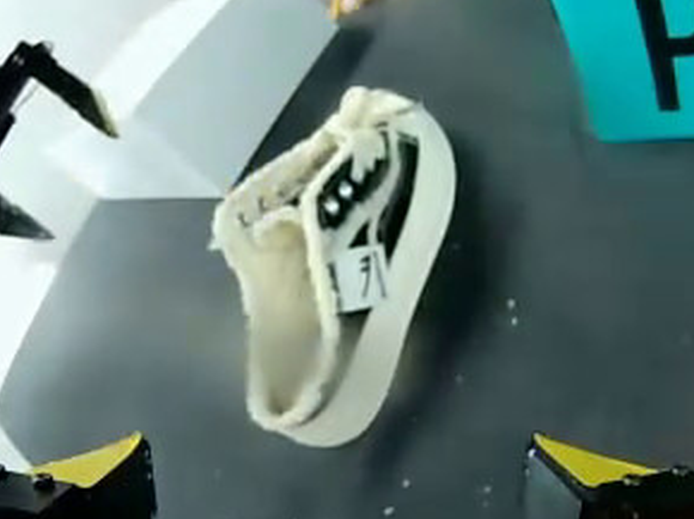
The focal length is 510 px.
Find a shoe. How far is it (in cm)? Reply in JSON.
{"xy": [331, 230], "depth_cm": 27.3}
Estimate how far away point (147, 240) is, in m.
0.59
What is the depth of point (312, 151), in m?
0.33
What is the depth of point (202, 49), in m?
0.48
